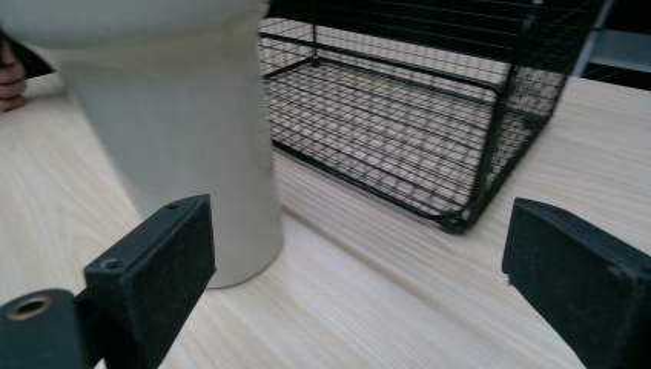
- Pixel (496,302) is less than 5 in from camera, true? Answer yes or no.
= no
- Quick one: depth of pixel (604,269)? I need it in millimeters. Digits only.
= 62
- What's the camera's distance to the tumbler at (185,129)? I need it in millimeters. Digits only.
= 135
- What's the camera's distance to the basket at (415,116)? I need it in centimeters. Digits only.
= 35.4
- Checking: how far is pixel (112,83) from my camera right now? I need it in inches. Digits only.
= 4.6
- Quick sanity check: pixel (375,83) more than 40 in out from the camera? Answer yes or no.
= no
